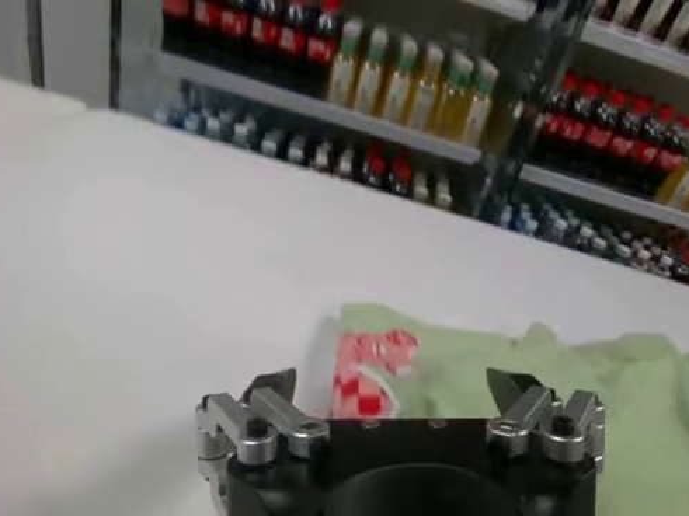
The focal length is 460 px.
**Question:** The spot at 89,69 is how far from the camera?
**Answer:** The spot at 89,69 is at a depth of 1.83 metres.

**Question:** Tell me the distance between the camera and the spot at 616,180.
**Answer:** The distance from the camera to the spot at 616,180 comes out to 1.25 metres.

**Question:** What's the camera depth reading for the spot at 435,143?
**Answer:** The distance from the camera to the spot at 435,143 is 1.20 metres.

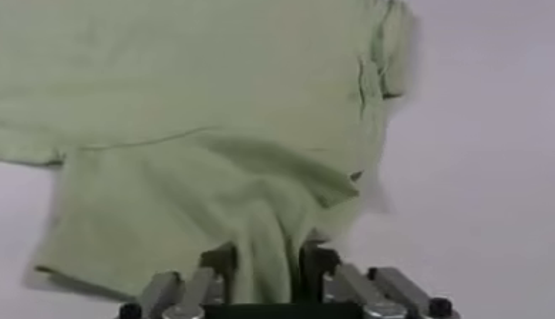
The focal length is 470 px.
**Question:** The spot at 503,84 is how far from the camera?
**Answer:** The spot at 503,84 is at a depth of 0.43 metres.

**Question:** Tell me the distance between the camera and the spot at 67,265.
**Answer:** The distance from the camera to the spot at 67,265 comes out to 0.25 metres.

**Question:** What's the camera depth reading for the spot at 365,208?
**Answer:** The distance from the camera to the spot at 365,208 is 0.30 metres.

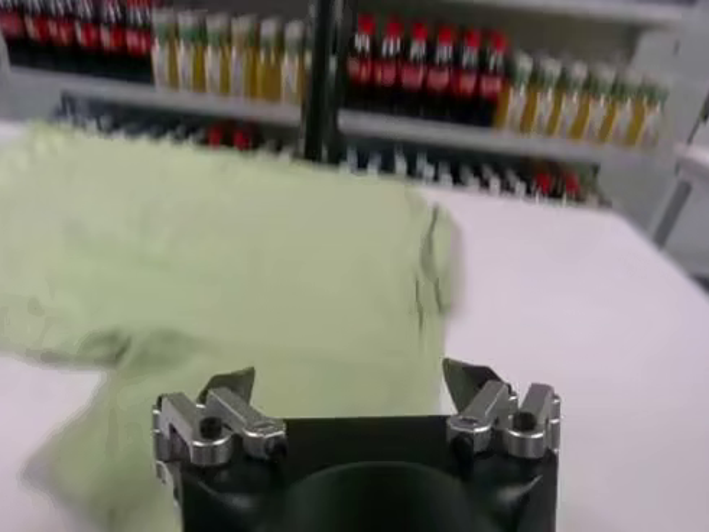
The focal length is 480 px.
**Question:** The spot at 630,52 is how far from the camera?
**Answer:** The spot at 630,52 is at a depth of 1.25 metres.

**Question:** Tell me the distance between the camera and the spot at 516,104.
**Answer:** The distance from the camera to the spot at 516,104 comes out to 1.27 metres.

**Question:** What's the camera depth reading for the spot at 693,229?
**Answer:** The distance from the camera to the spot at 693,229 is 2.06 metres.

